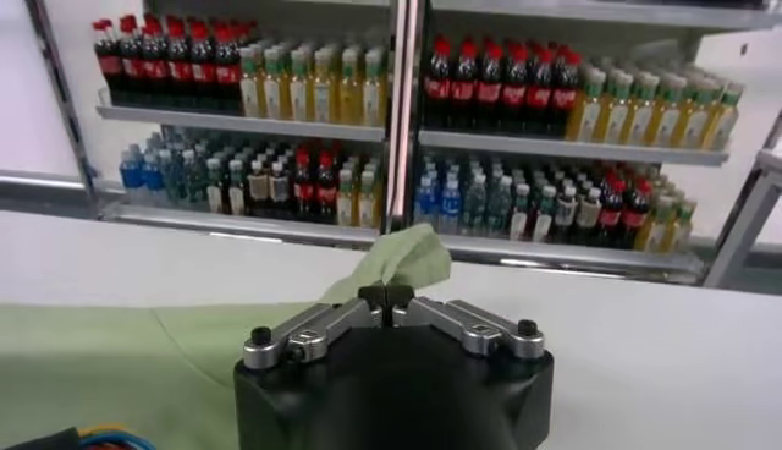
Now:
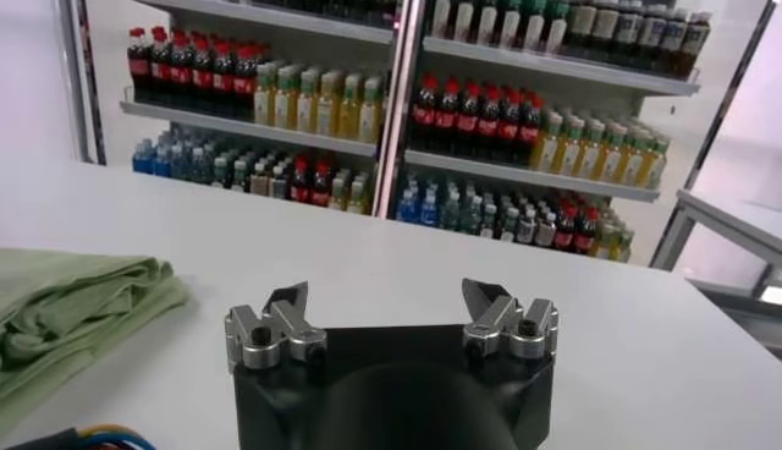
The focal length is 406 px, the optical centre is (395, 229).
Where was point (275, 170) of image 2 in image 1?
[274, 167]
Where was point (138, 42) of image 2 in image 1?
[105, 36]
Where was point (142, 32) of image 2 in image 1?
[108, 24]
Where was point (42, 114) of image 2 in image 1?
[33, 124]
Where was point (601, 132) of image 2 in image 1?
[655, 87]
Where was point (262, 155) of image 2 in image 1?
[259, 151]
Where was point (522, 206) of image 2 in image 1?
[559, 181]
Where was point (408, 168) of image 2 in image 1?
[424, 150]
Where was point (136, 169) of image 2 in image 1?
[125, 180]
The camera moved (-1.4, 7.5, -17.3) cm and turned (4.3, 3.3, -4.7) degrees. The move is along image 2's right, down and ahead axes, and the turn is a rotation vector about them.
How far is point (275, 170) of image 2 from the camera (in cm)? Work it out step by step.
Match in image 1: (274, 167)
Lens distortion: small
Corrected for the turn = (274, 167) rotated by (-4.3, -3.3, 4.7) degrees = (254, 186)
Disparity in x = 254 − 275 = -21 px
Pixels from centre = 254 − 395 = -141 px
Depth = (focal length × move right − pixels from centre × move ahead) / disparity = (406 × (-1.4) − (-141) × (-17.3)) / (-21) = (-568.4 − 2439.3) / (-21) = -3007.7 / (-21) = 143.2 cm
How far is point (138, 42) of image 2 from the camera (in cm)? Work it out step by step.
Match in image 1: (105, 36)
Lens distortion: small
Corrected for the turn = (105, 36) rotated by (-4.3, -3.3, 4.7) degrees = (95, 41)
Disparity in x = 95 − 138 = -43 px
Pixels from centre = 95 − 395 = -300 px
Depth = (focal length × move right − pixels from centre × move ahead) / disparity = (406 × (-1.4) − (-300) × (-17.3)) / (-43) = (-568.4 − 5190) / (-43) = -5758.4 / (-43) = 133.9 cm
